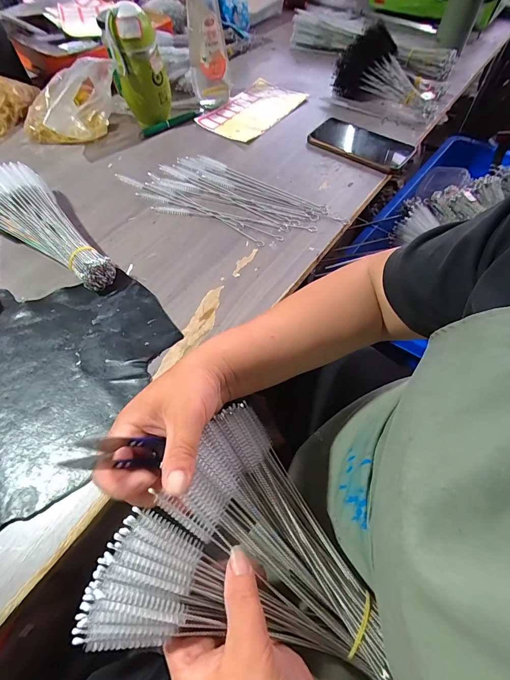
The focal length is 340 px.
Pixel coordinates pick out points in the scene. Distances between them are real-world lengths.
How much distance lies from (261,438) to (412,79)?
706mm

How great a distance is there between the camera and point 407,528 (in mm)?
169

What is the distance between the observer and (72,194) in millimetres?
515

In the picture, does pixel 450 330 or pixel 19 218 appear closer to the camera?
pixel 450 330

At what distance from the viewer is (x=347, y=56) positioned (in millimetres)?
574

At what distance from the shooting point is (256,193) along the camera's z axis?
0.500 meters

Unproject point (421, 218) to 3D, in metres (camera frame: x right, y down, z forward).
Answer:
(0.278, -0.202, 0.564)

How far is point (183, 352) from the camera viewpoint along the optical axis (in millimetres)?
372

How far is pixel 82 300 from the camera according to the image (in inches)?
16.10

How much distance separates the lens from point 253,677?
190 mm

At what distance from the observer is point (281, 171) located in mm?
531

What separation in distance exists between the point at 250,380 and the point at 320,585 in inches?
6.79

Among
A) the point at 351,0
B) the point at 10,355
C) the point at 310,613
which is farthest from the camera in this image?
the point at 351,0

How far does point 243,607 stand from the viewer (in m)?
0.213

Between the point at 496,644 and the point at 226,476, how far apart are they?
17.8 cm

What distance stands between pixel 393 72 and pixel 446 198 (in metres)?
0.245

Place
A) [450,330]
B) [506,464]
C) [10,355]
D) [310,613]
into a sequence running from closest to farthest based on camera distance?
[506,464] → [450,330] → [310,613] → [10,355]

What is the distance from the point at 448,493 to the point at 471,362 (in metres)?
0.070

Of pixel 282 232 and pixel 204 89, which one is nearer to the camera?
pixel 282 232

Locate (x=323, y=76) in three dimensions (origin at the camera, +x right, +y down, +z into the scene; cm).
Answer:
(13.0, -49.9, 64.1)

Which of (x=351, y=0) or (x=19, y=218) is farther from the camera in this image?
(x=351, y=0)

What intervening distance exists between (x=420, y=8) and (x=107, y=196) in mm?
924

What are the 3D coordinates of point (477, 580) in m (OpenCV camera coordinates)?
(0.094, 0.102, 0.143)
